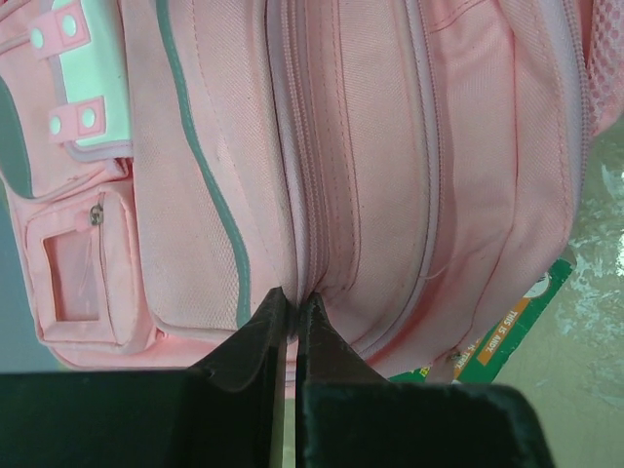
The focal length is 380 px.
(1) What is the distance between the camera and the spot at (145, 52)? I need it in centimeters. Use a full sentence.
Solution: From the lens, the spot at (145, 52) is about 16.8 cm away.
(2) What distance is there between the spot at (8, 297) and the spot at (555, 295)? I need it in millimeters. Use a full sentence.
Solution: The Euclidean distance from the spot at (8, 297) to the spot at (555, 295) measures 634 mm.
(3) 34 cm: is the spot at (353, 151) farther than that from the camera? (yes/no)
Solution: no
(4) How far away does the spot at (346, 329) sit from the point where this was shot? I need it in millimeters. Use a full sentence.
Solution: In this image, the depth of the spot at (346, 329) is roughly 155 mm.
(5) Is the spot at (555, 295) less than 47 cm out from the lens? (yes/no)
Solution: yes
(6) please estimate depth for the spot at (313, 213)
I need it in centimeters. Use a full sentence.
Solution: Seen from the camera, the spot at (313, 213) lies at a depth of 13.6 cm.
